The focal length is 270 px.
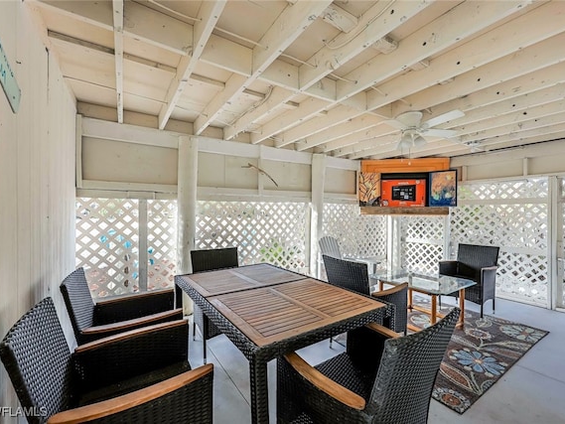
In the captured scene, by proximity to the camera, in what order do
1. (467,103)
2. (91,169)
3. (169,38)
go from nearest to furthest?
(169,38) → (467,103) → (91,169)

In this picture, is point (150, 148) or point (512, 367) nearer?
point (512, 367)

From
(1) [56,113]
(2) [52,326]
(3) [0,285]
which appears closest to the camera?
(3) [0,285]

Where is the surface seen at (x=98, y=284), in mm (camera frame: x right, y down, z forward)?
(-2148, 853, 3257)

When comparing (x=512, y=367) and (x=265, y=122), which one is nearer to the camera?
(x=512, y=367)

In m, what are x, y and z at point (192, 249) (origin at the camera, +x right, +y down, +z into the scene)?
(-1.19, 0.50, 3.62)

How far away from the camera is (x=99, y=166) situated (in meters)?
3.24

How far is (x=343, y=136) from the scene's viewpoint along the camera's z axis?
3736mm

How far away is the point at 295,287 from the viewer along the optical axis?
227cm

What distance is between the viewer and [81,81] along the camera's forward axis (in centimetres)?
257

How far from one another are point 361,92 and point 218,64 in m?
1.41

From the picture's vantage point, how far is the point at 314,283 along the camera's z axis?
239 cm

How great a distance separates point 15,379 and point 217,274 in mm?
1780

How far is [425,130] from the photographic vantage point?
273cm

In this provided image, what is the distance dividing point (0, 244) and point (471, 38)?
2855 mm

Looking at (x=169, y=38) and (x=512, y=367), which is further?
(x=512, y=367)

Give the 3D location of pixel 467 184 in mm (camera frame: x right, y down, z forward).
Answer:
(3447, -517, 4760)

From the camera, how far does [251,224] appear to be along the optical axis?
13.9 ft

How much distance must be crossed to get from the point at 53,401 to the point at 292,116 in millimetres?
2901

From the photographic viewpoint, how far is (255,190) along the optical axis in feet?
14.0

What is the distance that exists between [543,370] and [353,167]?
12.9 ft

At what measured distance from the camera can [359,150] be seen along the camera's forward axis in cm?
452

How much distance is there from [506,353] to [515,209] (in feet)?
9.01
